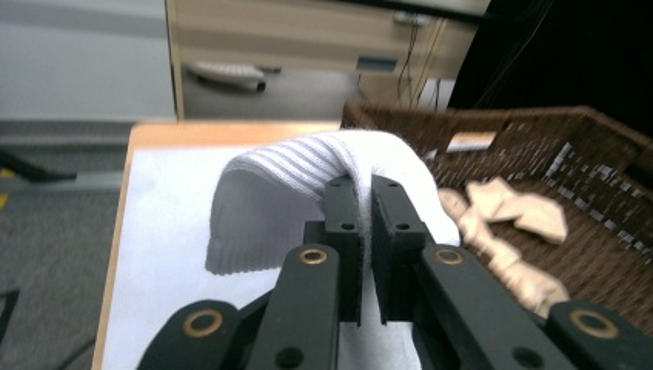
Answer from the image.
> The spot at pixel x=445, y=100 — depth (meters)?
around 1.922 m
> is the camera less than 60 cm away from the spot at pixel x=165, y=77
no
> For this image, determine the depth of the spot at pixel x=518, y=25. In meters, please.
around 1.349 m
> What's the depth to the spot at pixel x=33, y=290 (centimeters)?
around 86.2 cm
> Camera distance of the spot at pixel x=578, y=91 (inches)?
around 52.3 in
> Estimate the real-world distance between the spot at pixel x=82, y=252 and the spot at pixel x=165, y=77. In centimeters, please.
around 72.3 cm
